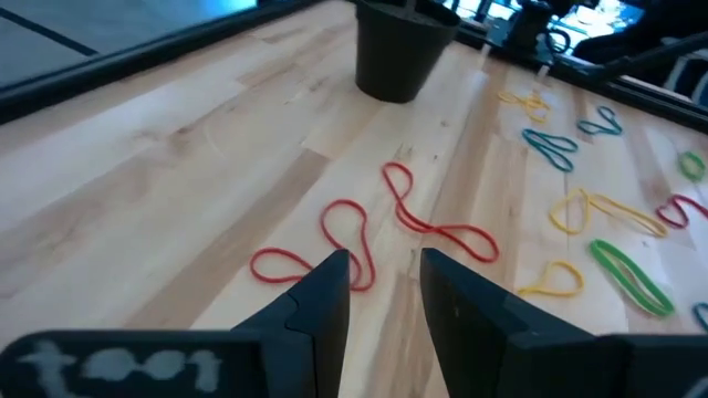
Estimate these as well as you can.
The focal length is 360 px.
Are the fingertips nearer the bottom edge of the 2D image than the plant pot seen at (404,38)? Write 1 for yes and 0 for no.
1

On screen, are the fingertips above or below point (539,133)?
below

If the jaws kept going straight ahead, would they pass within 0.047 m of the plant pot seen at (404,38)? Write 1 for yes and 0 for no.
0

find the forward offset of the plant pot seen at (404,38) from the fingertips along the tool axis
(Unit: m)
0.315

